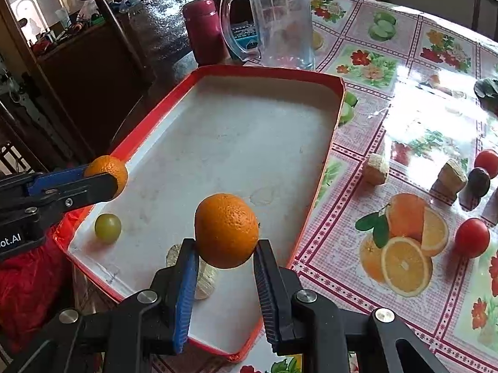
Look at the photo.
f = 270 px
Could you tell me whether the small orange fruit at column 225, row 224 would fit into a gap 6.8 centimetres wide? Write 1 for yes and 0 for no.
1
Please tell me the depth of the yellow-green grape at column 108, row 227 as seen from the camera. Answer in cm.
21.4 centimetres
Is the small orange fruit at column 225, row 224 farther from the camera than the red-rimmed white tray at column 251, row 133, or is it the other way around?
The red-rimmed white tray
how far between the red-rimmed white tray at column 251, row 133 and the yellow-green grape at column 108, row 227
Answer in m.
0.172 metres
